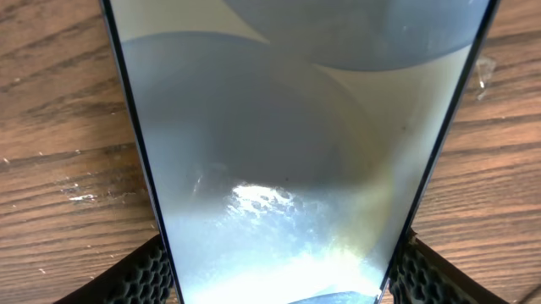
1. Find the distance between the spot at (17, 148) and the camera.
8.4 cm
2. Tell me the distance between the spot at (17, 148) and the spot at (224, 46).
7.4 cm
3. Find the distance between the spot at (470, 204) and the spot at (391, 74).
6.0 cm
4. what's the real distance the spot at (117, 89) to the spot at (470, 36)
8.7 cm
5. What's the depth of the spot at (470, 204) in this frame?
9.3 cm
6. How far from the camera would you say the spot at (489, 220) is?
9.7 cm
